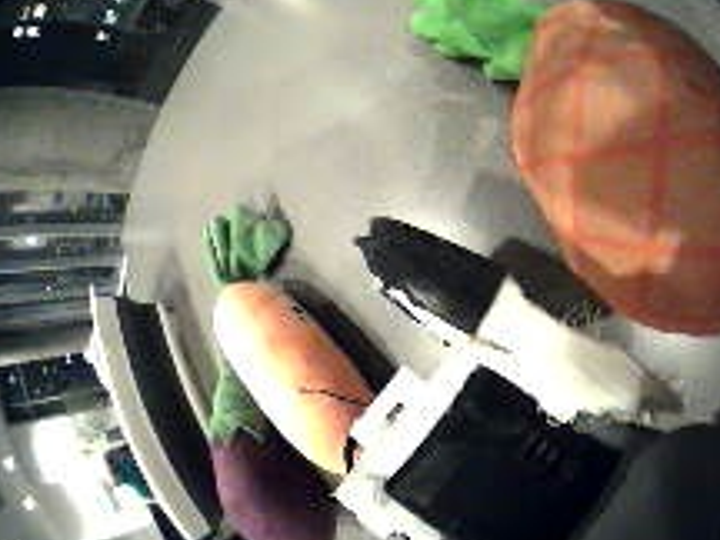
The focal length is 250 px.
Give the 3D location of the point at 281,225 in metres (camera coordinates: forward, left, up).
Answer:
(0.172, 0.055, 0.032)

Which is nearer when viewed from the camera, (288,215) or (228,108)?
(288,215)

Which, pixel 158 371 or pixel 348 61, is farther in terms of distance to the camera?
pixel 158 371

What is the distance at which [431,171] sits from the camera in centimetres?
12.0

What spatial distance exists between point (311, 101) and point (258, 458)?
27.8 cm

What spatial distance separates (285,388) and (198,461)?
254 millimetres

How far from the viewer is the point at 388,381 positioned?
0.140 m

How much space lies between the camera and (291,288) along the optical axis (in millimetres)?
179

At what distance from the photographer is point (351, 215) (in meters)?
0.148

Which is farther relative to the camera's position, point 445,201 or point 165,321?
point 165,321

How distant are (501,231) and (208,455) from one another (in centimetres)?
36.9

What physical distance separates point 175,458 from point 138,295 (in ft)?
1.602

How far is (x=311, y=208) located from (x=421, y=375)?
12.4cm

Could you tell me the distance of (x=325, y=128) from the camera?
15.5 cm

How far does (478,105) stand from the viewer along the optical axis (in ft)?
0.340

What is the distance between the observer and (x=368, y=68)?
0.134 m

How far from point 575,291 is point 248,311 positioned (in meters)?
0.158

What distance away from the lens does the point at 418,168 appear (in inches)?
4.88

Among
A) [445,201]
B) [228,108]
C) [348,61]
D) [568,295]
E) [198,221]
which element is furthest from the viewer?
[198,221]

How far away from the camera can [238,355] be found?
0.120 meters

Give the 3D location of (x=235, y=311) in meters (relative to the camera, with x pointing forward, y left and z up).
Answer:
(0.127, 0.068, -0.023)

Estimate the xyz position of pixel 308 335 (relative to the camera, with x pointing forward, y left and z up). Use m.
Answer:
(0.127, 0.027, -0.034)

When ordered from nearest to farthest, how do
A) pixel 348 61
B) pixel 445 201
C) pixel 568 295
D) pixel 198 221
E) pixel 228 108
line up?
pixel 568 295 < pixel 445 201 < pixel 348 61 < pixel 228 108 < pixel 198 221
